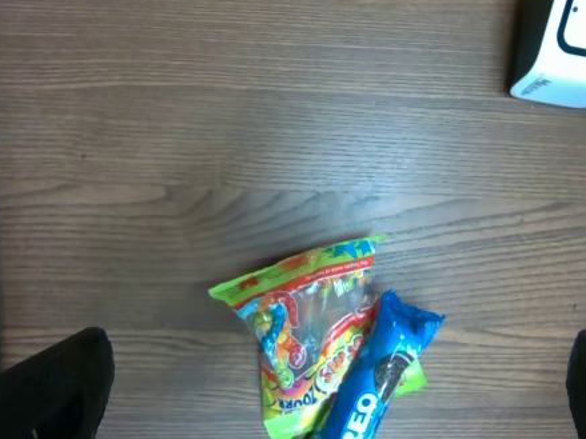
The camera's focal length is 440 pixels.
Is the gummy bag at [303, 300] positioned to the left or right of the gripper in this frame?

Left.

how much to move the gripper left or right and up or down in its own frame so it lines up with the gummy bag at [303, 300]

Left 2.3 cm, down 14.1 cm.

